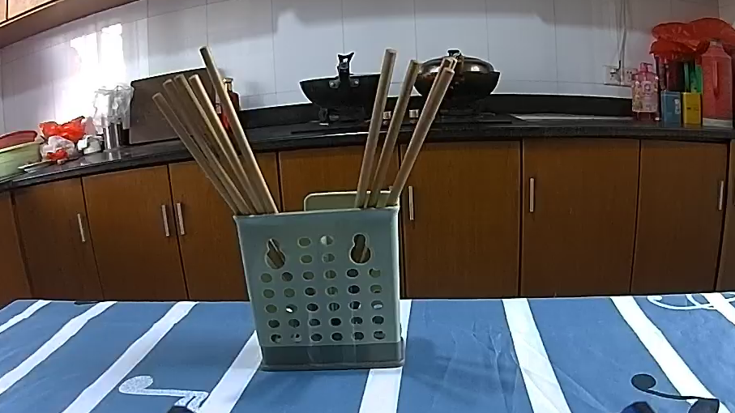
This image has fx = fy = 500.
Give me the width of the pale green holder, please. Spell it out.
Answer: Thirteen centimetres.
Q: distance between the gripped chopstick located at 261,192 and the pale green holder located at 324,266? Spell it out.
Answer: Eight centimetres.
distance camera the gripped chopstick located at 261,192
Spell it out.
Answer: Thirty-seven centimetres.
